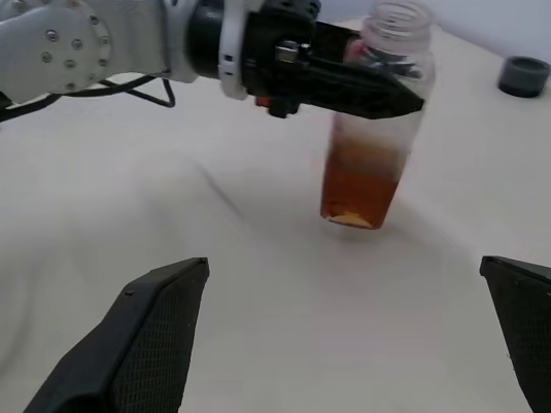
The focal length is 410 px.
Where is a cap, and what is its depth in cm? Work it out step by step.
Location: (523, 76)
Edge pixels: (502, 70), (545, 84)
Span in pixels = √((545 − 502)² + (84 − 70)²) = 45 px
Actual span ≈ 6.1 cm
Depth = focal length × actual span / span in pixels = 410 × 6.1 / 45 = 55.6 cm
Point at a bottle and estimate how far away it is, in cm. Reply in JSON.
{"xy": [370, 149], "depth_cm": 27.3}
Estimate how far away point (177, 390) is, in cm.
7.9
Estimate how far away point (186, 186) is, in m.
0.389
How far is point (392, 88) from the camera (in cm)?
22.8
